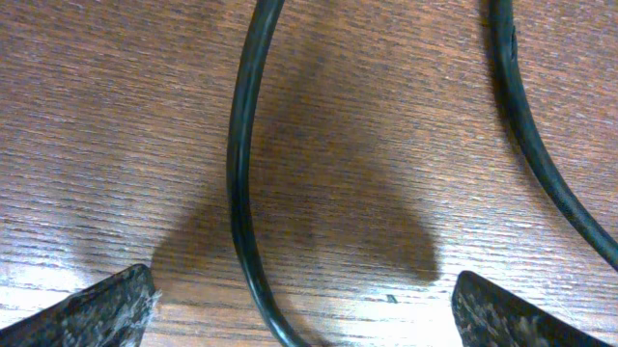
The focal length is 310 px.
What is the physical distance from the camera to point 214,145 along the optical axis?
0.314ft

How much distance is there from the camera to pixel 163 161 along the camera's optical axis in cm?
9.5

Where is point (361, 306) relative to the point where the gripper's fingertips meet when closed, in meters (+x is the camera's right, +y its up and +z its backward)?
(0.018, -0.011, -0.009)

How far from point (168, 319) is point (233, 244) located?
0.109 feet

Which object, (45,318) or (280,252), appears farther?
(280,252)

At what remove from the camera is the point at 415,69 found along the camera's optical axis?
0.097 metres

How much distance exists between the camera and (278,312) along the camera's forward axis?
0.101 meters

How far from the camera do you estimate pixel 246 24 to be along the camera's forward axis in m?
0.092

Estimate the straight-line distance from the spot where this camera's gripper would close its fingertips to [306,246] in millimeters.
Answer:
12

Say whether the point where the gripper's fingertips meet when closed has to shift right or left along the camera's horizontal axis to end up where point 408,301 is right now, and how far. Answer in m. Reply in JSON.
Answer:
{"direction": "right", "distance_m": 0.034}

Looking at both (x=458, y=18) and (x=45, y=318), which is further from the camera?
(x=458, y=18)

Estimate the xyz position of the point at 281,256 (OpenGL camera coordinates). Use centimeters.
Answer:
(-0.9, -2.7, -10.1)

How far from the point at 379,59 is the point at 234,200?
2.43 inches

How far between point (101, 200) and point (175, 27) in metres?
0.057

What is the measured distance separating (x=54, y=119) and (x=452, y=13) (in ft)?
0.407

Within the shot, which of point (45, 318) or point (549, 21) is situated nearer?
point (45, 318)

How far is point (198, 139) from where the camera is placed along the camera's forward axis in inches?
3.75

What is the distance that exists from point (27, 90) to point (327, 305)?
11.2 centimetres

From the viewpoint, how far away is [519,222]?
0.105 meters

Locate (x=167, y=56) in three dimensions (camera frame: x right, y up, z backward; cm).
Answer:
(-4.2, 3.5, -9.2)

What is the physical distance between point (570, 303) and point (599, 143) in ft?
0.185

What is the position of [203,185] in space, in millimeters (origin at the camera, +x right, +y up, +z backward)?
(-33, -4, -97)

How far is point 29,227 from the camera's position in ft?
0.312

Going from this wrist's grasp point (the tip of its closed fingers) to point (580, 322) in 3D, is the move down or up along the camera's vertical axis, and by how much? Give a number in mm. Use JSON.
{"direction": "down", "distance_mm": 19}

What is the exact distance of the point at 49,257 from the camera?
9.6 centimetres
